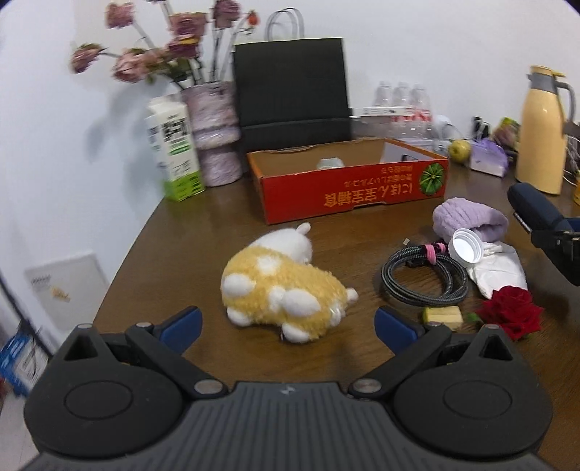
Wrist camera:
depth at the surface at <478, 187>: 47.1 cm
depth at the surface at <353, 205>: 40.3 cm
distance between the surface at <421, 177> and the surface at <478, 187>: 20.2 cm
